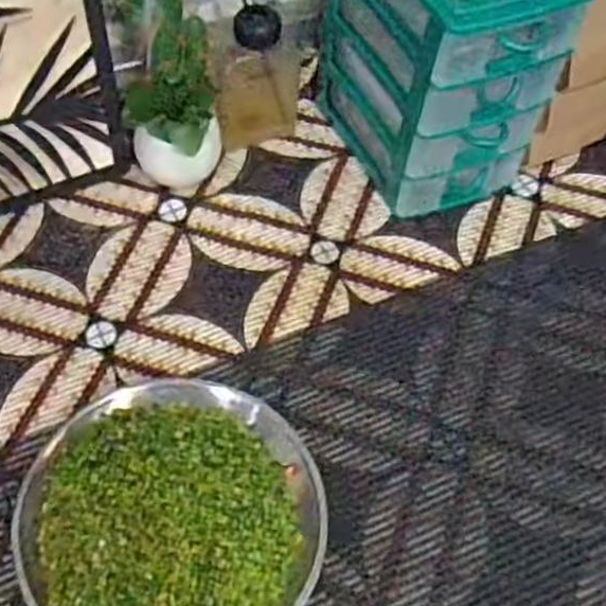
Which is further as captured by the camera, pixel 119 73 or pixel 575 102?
pixel 575 102

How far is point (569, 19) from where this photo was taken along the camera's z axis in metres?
0.64

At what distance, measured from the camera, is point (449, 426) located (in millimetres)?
619

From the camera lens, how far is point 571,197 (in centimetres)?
77.4

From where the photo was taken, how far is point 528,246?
72.8 centimetres

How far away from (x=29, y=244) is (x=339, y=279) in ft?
0.93

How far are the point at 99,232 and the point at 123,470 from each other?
263mm

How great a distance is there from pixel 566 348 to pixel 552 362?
20 millimetres

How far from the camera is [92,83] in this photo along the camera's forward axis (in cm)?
67.8

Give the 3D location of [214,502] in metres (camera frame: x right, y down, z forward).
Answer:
(-0.059, 0.133, 0.521)

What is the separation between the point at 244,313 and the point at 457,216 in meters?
0.23

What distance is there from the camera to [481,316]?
26.56 inches

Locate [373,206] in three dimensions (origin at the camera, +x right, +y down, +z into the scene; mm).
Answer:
(65, -91, 753)

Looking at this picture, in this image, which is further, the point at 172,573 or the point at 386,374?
the point at 386,374

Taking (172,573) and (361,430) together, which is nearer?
(172,573)

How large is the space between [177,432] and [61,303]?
0.589 ft

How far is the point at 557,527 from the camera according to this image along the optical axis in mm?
579

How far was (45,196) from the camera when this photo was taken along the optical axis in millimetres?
723

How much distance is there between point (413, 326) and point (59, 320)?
0.978 feet

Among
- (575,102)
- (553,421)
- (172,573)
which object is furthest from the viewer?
(575,102)

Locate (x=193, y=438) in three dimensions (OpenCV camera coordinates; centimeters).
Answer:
(-7.9, 9.7, 56.3)

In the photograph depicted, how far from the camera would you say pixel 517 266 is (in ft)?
2.32

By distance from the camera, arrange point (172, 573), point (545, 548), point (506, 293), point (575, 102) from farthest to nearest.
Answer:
point (575, 102) > point (506, 293) > point (545, 548) > point (172, 573)
